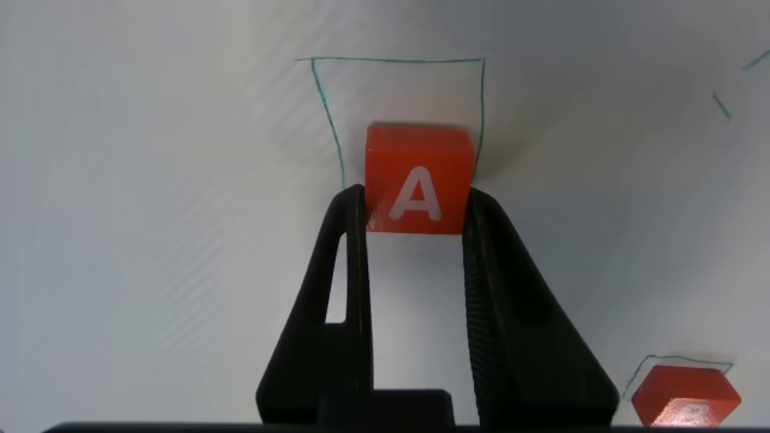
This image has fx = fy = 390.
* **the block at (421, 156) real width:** 3.0 cm.
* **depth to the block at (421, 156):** 10.7 cm.
